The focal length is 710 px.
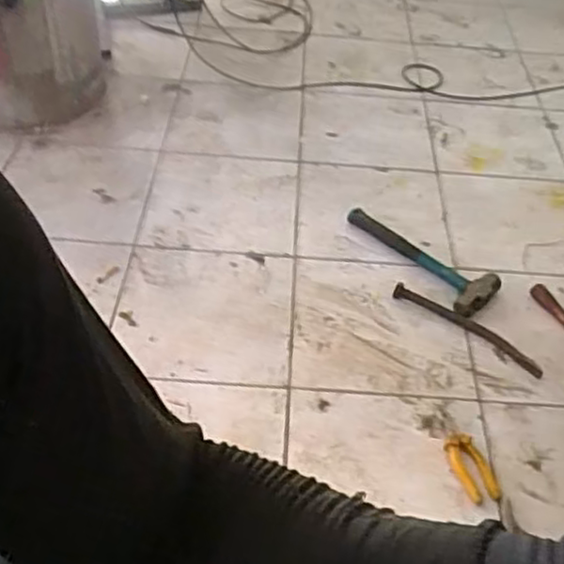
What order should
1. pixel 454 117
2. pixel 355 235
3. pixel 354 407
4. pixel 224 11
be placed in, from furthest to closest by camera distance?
pixel 224 11 > pixel 454 117 > pixel 355 235 > pixel 354 407

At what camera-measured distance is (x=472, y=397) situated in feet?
3.81

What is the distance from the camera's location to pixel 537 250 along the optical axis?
4.716 ft

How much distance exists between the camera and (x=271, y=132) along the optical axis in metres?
1.71

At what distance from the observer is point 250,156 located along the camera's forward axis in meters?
1.62

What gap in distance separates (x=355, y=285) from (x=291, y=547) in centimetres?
102.3

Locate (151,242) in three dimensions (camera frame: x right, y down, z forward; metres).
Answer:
(-0.257, -0.077, 1.400)

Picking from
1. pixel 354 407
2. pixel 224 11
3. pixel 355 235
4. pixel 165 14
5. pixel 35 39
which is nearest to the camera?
pixel 354 407

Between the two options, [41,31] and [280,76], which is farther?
[280,76]

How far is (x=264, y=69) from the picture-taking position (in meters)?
1.97

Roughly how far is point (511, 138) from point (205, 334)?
1.02m

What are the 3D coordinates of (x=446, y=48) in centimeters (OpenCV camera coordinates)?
(49.4, -70.0, 210.3)

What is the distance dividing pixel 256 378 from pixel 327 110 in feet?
2.90

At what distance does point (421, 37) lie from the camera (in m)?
2.14

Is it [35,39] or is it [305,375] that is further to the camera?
[35,39]

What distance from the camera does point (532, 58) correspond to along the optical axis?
2184 millimetres

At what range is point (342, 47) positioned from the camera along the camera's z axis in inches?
82.51

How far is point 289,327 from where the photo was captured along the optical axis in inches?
49.19

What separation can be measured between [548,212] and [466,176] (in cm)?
20.0

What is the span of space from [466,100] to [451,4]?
2.150ft

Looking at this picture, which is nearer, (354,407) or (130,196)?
(354,407)

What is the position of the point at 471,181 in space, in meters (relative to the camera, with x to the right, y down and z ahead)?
(0.436, -0.230, 1.618)

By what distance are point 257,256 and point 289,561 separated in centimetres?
105.3
